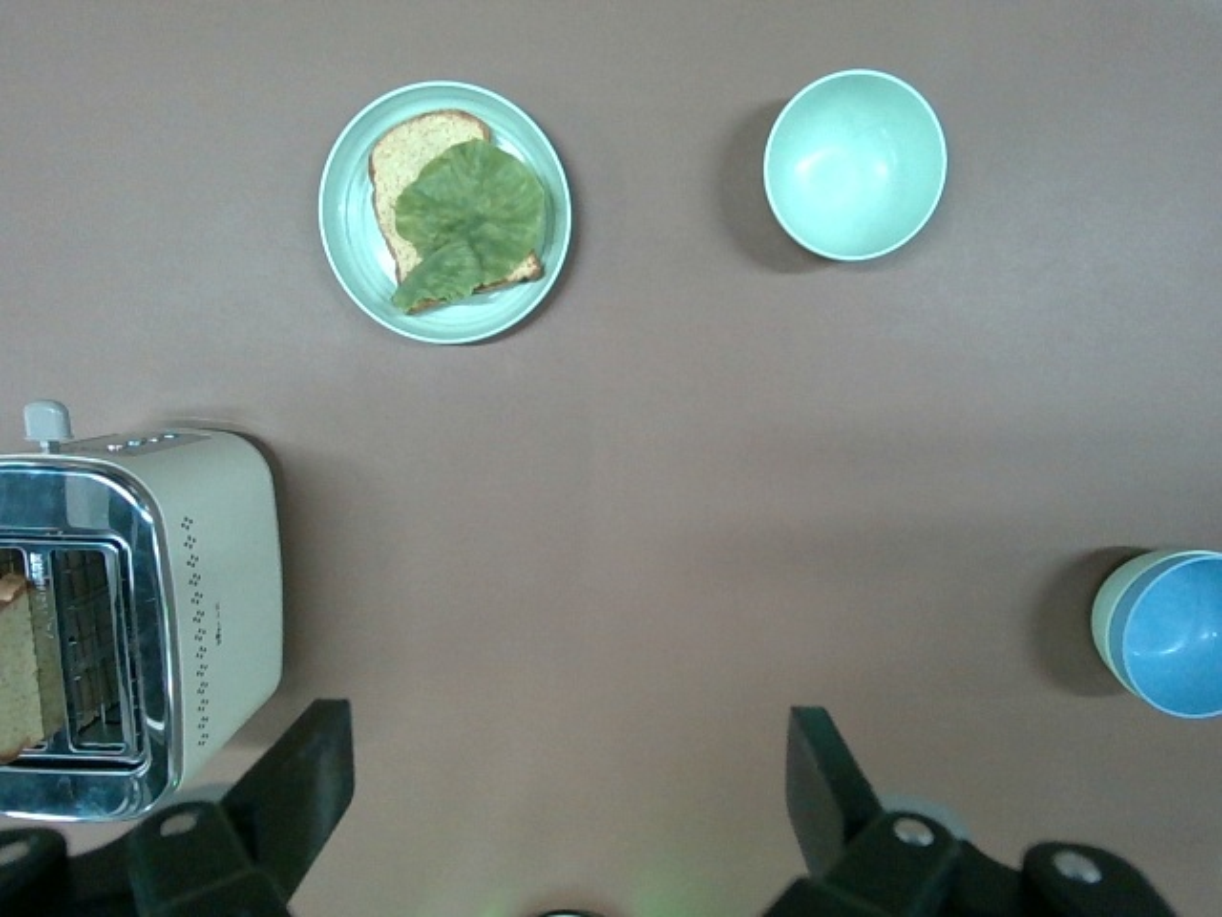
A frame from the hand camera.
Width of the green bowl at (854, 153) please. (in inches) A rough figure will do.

5 in

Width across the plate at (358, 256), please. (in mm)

197 mm

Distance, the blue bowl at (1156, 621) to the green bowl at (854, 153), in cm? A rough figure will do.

47 cm

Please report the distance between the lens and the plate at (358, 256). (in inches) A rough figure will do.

23 in

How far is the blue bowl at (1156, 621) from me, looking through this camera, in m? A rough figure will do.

0.63 m

